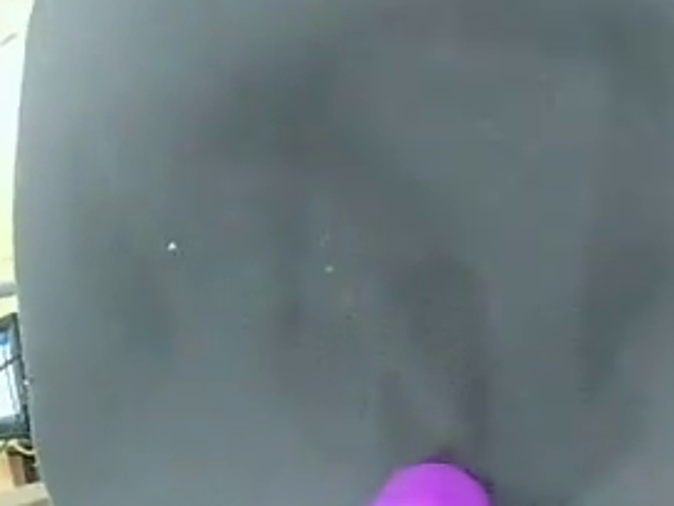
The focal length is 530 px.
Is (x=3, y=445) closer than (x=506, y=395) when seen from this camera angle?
No

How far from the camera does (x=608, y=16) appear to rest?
5.96 inches

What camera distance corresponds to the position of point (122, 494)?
16.9 centimetres

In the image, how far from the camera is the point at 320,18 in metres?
0.183

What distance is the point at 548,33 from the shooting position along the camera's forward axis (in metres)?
0.156

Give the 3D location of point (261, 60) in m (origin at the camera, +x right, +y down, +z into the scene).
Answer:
(-0.030, -0.072, 0.186)

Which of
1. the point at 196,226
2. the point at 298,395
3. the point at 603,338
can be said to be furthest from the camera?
the point at 196,226

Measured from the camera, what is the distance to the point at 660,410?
12.2 centimetres

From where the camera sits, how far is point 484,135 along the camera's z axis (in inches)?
6.09

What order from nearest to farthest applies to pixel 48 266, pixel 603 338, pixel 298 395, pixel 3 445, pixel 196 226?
pixel 603 338, pixel 298 395, pixel 196 226, pixel 48 266, pixel 3 445

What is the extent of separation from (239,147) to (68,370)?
0.108 metres

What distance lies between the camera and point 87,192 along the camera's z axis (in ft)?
0.657

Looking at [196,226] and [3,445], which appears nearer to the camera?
[196,226]

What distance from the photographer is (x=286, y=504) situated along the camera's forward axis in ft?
0.489

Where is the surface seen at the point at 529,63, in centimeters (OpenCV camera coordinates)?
(5.9, -6.4, 15.6)

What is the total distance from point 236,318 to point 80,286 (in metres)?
0.075

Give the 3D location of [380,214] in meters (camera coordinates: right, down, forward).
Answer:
(0.013, -0.012, 0.159)

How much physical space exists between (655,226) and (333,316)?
0.327 ft

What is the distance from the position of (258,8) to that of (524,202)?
0.424 ft

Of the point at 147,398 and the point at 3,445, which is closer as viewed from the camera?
the point at 147,398

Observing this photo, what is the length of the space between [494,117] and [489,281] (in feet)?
0.171

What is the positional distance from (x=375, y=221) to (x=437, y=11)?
3.18 inches

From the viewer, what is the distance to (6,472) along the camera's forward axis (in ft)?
2.457
